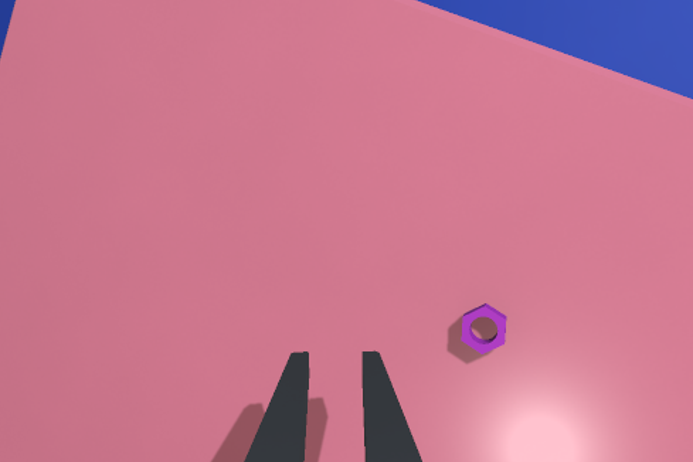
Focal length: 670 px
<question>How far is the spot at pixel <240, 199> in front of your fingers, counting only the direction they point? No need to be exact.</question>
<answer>4 centimeters</answer>
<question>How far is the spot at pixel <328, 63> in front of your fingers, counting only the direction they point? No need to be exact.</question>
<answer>5 centimeters</answer>
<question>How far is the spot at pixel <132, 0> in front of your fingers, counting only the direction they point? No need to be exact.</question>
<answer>7 centimeters</answer>
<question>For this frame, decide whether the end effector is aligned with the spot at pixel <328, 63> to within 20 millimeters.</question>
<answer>no</answer>
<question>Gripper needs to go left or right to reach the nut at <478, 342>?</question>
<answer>right</answer>
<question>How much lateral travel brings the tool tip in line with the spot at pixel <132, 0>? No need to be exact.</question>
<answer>5 centimeters left</answer>
